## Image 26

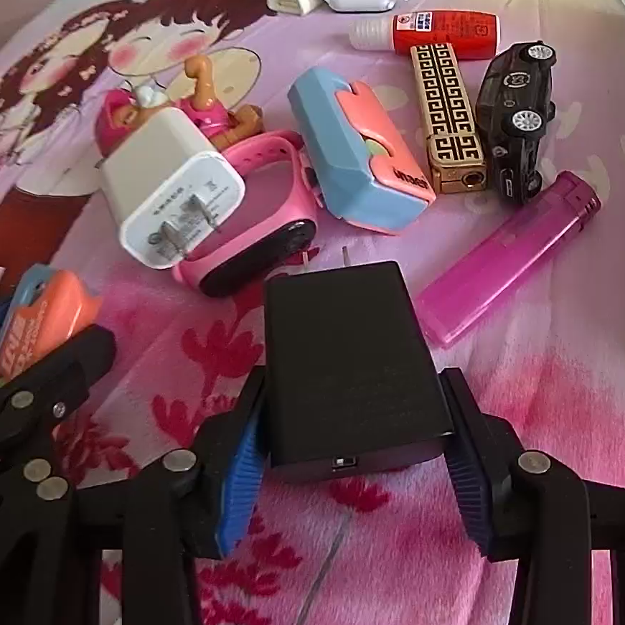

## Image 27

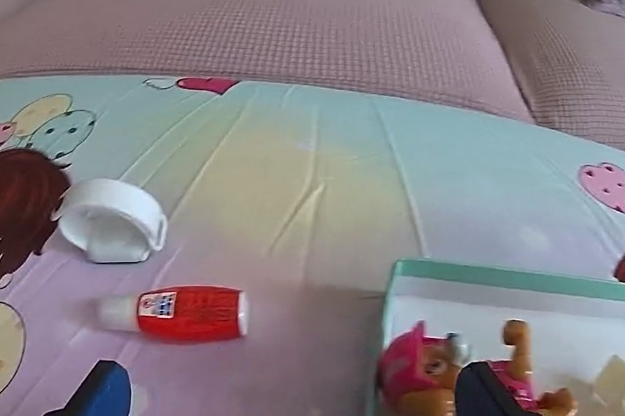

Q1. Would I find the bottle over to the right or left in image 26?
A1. right

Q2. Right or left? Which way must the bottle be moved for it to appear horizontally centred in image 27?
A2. right

